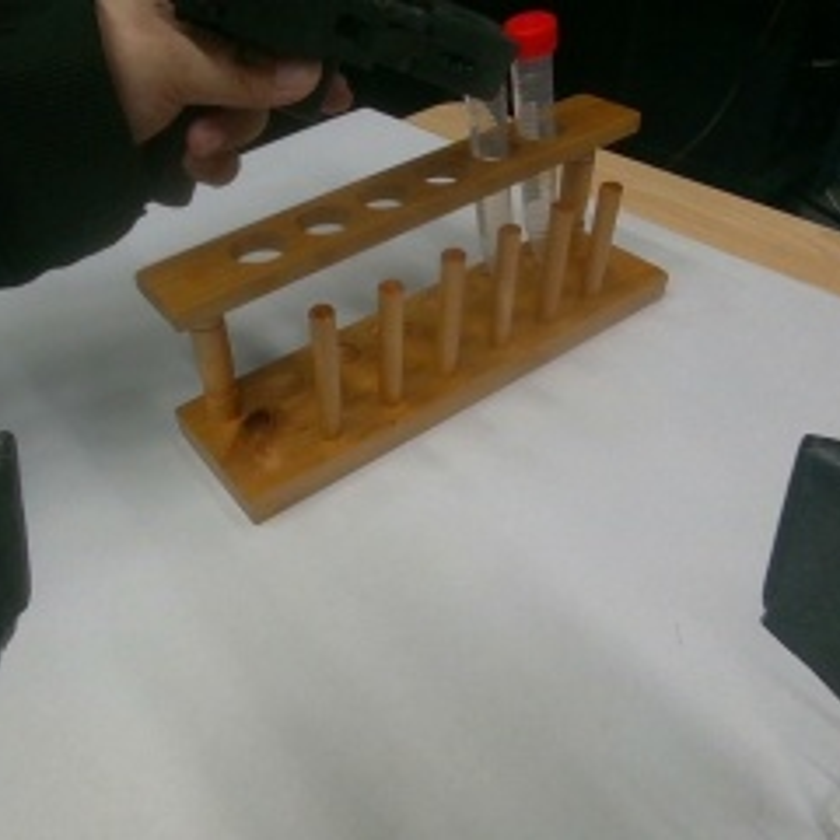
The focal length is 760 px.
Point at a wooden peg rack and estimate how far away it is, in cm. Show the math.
Location: (288, 425)
Edges: (371, 178), (465, 408)
Size in the image = √((465 - 371)² + (408 - 178)²) = 248 px
True size ≈ 10.4 cm
Depth = focal length · true size / size in the image = 760 · 10.4 / 248 = 31.9 cm
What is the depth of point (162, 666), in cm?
25.5
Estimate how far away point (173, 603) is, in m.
0.274
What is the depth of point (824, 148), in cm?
148.9
